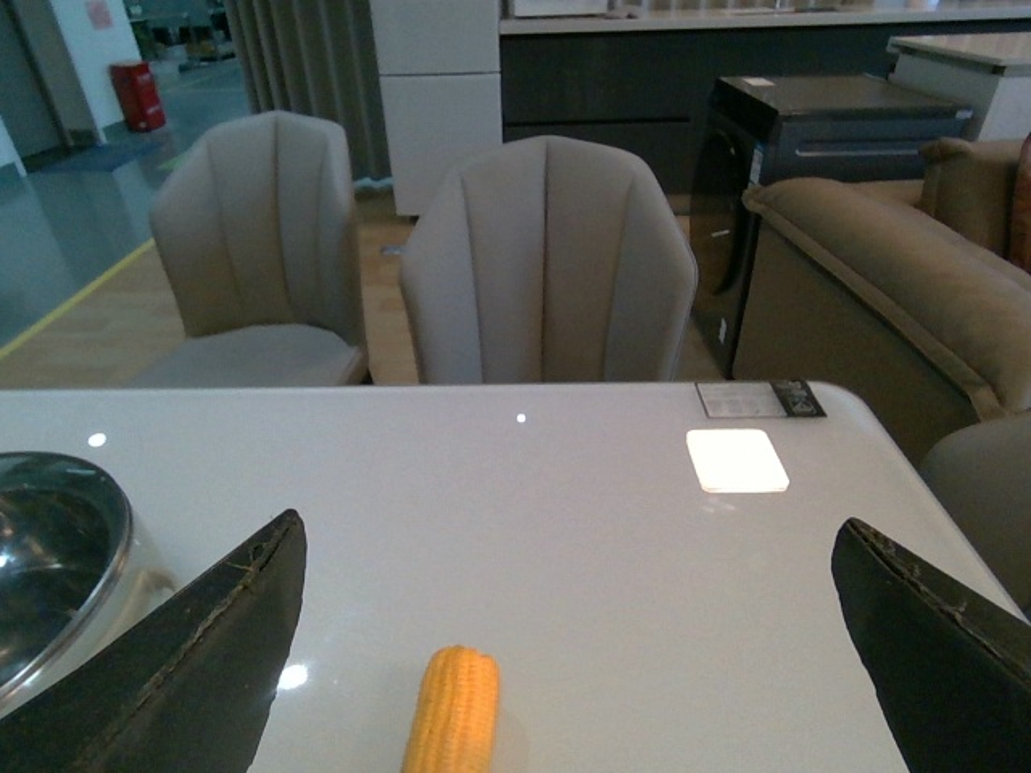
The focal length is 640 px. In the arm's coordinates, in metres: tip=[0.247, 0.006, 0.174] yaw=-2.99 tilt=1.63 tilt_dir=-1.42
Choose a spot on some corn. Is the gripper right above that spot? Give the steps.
Corn: at (453, 709)
Going straight down, the gripper lands: below the image
Gap right in the image ~ -0.054 m
Gap up in the image ~ 0.173 m
Image right, in the arm's axes = (cos(yaw), sin(yaw)) = (cos(-2.99), sin(-2.99)) = (-0.989, -0.151)
Image up, in the arm's axes = (-sin(yaw), cos(yaw)) = (0.151, -0.989)
Move = gap right * image right + gap up * image up = -0.054 * (-0.989, -0.151) + 0.173 * (0.151, -0.989) = (0.080, -0.163) m
New position = tip + move = (0.247, 0.006) + (0.080, -0.163) = (0.327, -0.157) m
Distance to move = sqrt(0.080**2 + (-0.163)**2) = 0.182 m
Lined up (within 0.02 m)? 0.182 >= 0.02, so no
